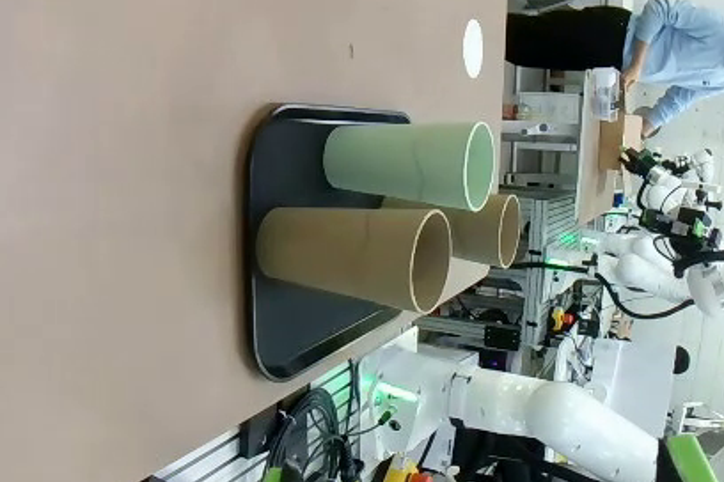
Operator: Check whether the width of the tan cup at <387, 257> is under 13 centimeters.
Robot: Yes.
